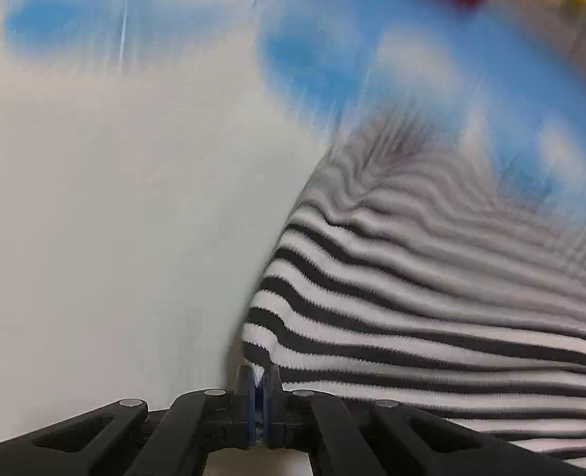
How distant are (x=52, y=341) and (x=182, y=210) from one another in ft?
0.388

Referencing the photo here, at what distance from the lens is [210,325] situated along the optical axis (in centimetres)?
21.8

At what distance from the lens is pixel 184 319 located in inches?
8.45

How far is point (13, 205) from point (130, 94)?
0.435ft

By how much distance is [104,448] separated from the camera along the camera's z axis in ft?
0.205

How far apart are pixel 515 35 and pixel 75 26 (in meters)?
1.066

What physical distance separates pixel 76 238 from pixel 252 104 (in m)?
0.185

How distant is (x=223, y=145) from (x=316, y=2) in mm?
347

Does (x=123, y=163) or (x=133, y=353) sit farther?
(x=123, y=163)

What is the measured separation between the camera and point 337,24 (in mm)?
463

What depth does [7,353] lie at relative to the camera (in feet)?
0.556

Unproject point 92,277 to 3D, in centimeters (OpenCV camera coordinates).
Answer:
(-11.9, 2.2, 20.8)

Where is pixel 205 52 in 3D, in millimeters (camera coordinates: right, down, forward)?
(-81, -184, 341)

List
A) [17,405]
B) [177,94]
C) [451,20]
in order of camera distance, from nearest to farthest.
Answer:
[17,405], [177,94], [451,20]

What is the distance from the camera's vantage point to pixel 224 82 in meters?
0.325

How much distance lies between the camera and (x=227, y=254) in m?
0.243

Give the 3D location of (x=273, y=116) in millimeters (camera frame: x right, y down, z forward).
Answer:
(-15, -105, 321)

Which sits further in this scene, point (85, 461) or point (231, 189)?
point (231, 189)

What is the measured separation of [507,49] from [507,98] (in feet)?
1.002

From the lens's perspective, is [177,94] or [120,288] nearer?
[120,288]

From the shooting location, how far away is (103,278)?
21.0cm

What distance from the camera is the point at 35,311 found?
0.186m

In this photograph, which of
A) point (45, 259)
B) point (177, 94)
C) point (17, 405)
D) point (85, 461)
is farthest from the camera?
point (177, 94)
